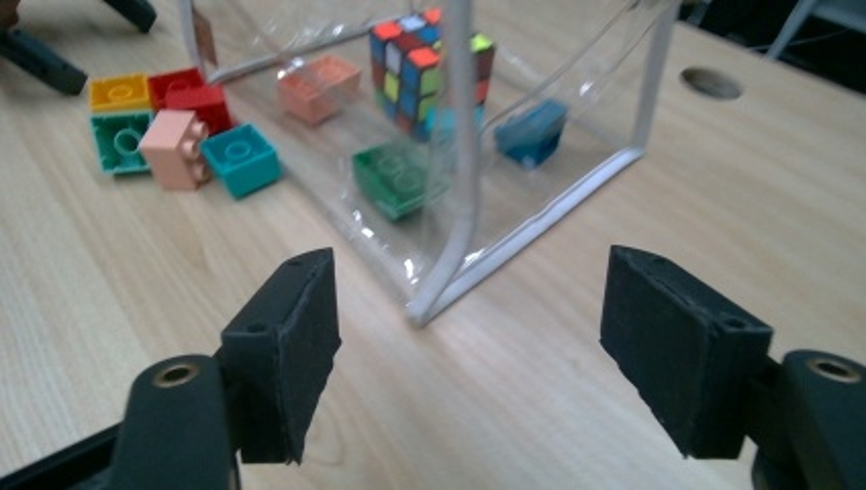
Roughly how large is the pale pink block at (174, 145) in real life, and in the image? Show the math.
Real size ~ 4.2 cm
Endpoints: (174, 111), (174, 188)
Apparent size = 188 - 111 = 77 px
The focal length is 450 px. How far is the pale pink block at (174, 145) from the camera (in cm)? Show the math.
Distance from the camera = focal length * real size / apparent size = 450 * 4.2 / 77 = 24.5 cm
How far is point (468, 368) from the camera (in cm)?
19.7
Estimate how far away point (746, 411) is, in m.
0.07
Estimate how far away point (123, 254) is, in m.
0.22
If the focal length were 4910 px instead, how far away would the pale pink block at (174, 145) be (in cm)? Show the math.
Distance from the camera = focal length * real size / apparent size = 4910 * 4.2 / 77 = 267.8 cm
